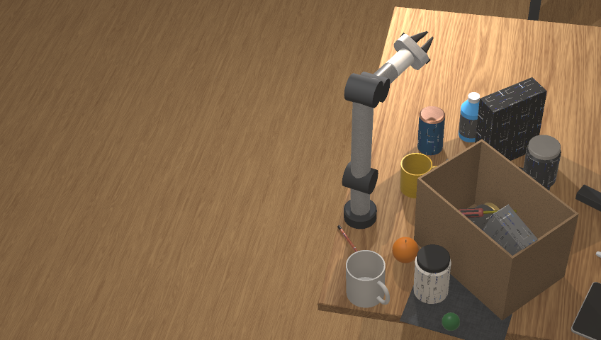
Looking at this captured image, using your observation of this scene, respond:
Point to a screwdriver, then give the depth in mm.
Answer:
[476, 212], 2363 mm

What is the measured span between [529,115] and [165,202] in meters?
1.629

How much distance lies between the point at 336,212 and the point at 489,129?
1.233 m

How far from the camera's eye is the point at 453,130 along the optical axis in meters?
2.721

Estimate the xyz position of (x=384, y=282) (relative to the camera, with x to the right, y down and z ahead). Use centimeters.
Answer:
(19.1, 25.5, 231.4)

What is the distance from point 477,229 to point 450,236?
12.2cm

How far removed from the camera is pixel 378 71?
2541mm

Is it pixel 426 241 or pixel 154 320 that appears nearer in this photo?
pixel 426 241

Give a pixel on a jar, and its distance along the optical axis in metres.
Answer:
(431, 274), 2.248 metres

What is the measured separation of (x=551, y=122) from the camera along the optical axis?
272.5 centimetres

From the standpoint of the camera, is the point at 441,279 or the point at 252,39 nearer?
the point at 441,279

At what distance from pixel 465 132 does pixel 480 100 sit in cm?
17.8

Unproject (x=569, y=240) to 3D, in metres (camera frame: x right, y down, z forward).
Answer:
(0.597, 0.157, 2.261)

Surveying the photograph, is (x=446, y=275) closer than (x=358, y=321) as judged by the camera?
Yes

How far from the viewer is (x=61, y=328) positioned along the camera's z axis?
11.062ft

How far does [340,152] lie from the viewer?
12.752 ft

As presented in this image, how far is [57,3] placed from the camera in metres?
4.631

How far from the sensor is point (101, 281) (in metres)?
3.501

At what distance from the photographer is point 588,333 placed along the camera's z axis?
7.360 feet
